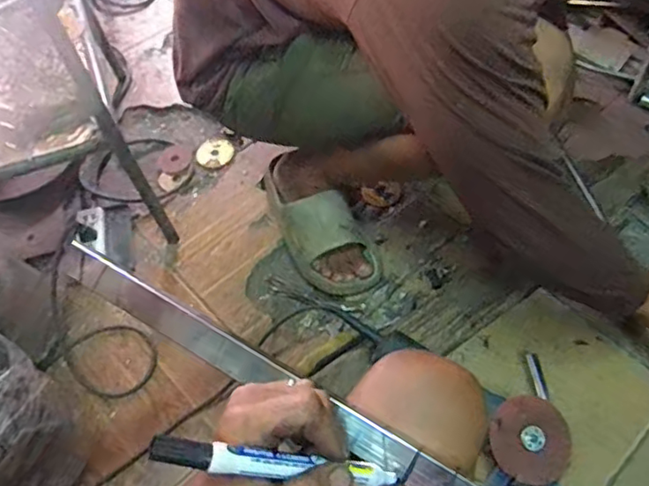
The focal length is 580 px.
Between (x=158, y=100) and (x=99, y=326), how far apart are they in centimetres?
50.9

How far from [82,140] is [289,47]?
309 millimetres

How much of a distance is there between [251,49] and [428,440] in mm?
521

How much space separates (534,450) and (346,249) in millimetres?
393

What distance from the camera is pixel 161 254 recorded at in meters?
0.976

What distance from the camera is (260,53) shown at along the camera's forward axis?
2.376 ft

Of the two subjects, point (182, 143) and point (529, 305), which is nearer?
point (529, 305)

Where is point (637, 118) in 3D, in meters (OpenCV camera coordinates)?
(0.612, -0.243, 1.089)

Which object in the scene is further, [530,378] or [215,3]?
[530,378]

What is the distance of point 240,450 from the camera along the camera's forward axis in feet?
1.040

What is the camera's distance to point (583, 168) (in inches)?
41.07

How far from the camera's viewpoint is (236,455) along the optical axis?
0.316 m

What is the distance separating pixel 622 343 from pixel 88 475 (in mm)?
765

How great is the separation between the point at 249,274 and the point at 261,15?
1.364 feet

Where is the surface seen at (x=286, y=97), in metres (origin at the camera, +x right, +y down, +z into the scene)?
(-0.049, -0.189, 0.755)

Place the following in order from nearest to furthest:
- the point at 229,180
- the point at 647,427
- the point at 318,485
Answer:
the point at 318,485 < the point at 647,427 < the point at 229,180

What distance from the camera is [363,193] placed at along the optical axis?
104.2 centimetres

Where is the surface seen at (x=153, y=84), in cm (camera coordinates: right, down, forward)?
(-35.3, -33.0, 123.2)

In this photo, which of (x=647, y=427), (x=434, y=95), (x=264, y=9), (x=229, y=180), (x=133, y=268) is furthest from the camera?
(x=229, y=180)

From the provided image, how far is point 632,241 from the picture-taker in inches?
38.25

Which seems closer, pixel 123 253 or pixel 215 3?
pixel 215 3

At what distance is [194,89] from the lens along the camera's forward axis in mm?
802

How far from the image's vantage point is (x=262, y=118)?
0.807 meters
